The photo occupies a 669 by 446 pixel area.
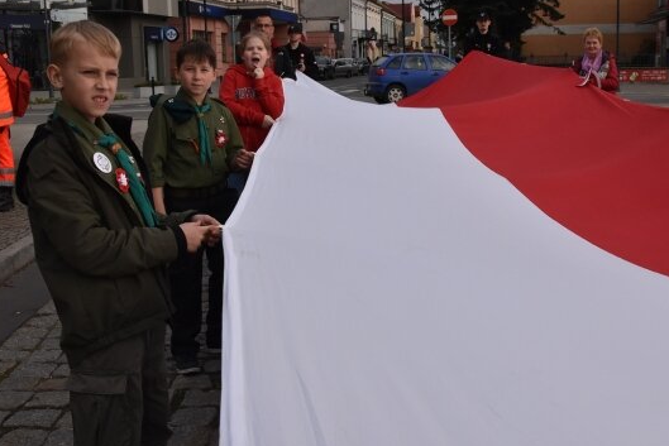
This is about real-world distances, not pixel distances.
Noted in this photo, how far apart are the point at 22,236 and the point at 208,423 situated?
4.31 m

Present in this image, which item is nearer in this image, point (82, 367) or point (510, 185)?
point (82, 367)

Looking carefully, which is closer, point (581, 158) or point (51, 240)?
point (51, 240)

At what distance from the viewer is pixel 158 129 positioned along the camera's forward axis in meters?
4.32

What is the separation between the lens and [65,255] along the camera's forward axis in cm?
254

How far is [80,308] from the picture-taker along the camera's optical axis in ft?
8.54

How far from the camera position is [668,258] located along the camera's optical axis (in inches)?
140

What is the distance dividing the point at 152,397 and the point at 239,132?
7.09ft

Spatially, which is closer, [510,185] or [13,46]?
[510,185]

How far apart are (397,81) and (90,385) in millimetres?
23078

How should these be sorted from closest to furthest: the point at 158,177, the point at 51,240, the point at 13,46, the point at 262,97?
the point at 51,240 → the point at 158,177 → the point at 262,97 → the point at 13,46

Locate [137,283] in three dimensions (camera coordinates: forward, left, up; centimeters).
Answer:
(268, 58, -18)

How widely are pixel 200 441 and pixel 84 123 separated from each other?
1.81 m

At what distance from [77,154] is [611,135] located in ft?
13.4

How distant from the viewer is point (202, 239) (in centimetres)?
279

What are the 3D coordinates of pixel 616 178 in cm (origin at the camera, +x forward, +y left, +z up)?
(472, -152, 24)

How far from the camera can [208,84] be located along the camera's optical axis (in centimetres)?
422

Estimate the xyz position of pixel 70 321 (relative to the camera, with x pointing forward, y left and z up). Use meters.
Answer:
(2.61, 0.76, -0.28)

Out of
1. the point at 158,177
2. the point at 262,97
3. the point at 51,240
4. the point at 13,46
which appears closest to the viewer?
the point at 51,240

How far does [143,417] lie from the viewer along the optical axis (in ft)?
9.70

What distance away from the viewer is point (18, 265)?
281 inches

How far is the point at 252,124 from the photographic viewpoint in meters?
5.23

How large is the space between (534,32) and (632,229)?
2210 inches
